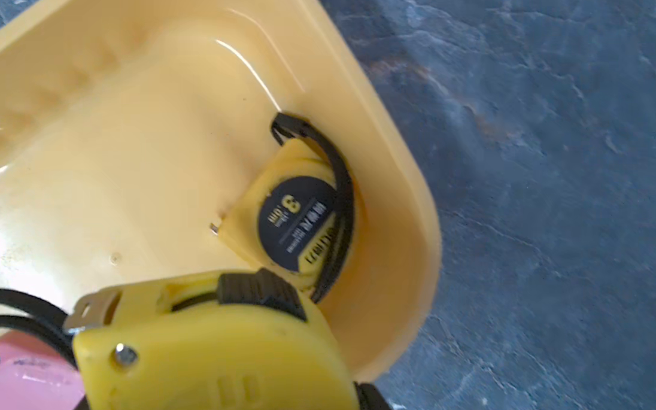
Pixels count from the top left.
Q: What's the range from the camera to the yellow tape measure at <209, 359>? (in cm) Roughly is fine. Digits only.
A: 7
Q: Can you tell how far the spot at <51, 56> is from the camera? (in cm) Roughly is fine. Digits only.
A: 13
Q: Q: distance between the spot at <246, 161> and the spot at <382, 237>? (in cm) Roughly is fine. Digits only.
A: 7
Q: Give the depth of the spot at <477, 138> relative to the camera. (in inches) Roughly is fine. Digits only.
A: 9
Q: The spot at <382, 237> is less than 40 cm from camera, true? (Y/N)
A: Y
